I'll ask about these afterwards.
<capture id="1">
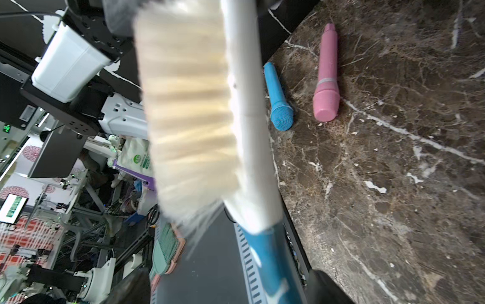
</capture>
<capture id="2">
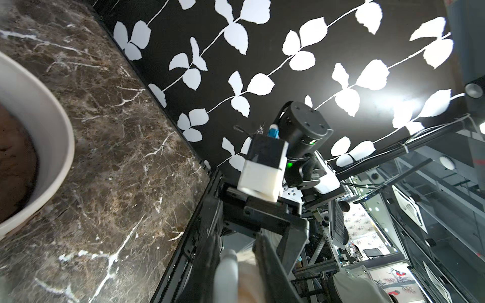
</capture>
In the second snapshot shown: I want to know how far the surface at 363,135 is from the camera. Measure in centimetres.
That's 68.7 cm.
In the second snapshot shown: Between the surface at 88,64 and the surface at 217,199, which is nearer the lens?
The surface at 217,199, by the look of it.
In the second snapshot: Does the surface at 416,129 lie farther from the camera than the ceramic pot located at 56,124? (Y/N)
Y
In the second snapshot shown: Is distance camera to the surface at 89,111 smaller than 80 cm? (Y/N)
Y
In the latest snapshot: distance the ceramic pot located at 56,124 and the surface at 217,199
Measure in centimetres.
~20.6 cm
